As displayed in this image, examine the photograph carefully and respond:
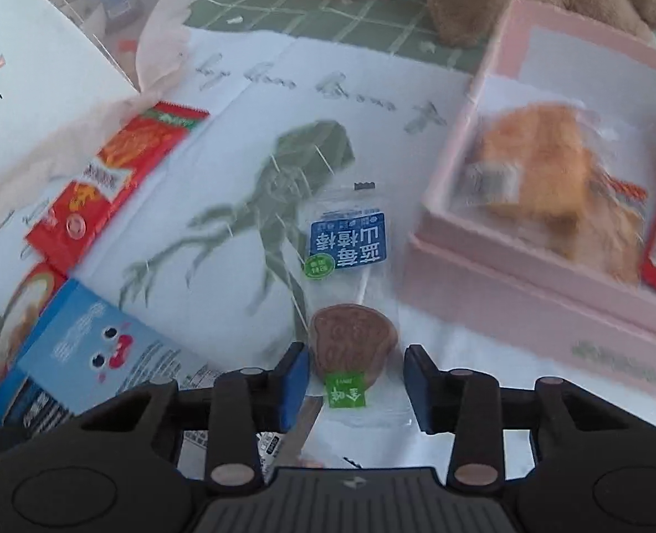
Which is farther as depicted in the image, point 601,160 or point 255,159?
point 255,159

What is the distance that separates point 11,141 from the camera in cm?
22.9

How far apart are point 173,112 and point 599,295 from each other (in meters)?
0.272

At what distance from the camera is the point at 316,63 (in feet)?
0.908

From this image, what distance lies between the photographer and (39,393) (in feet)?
0.536

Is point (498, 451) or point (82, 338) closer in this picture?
point (498, 451)

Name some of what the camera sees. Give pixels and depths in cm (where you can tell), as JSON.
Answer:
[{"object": "pink box", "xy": [599, 327], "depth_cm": 11.8}, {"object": "clear wrapper", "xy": [352, 282]}]

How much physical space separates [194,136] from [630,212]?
260 mm

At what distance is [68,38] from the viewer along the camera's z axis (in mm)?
226

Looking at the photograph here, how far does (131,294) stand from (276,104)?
0.151 meters

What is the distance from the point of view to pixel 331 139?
0.234m

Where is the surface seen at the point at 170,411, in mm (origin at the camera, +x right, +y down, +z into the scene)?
(-34, 31, 81)

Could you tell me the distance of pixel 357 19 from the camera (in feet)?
1.010

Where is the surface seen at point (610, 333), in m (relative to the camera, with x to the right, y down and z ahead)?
(0.098, 0.024, 0.118)

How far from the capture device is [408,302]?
0.175m

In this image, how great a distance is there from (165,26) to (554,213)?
1.175 ft

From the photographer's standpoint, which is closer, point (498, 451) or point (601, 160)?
point (498, 451)

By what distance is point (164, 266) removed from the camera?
203 millimetres
